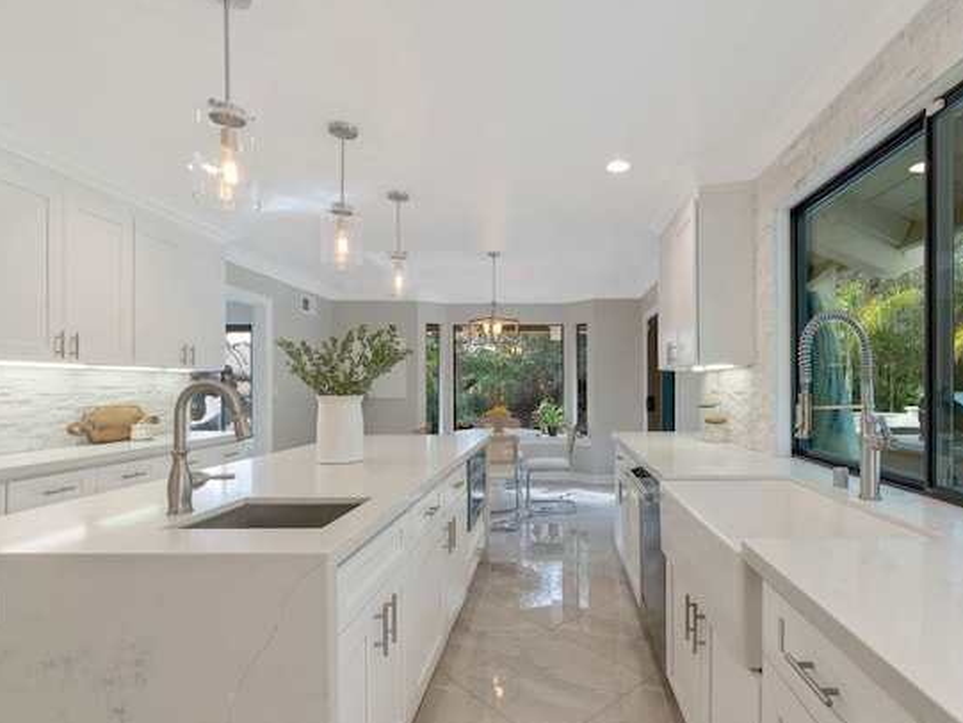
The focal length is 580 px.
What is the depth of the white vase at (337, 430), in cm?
248.4
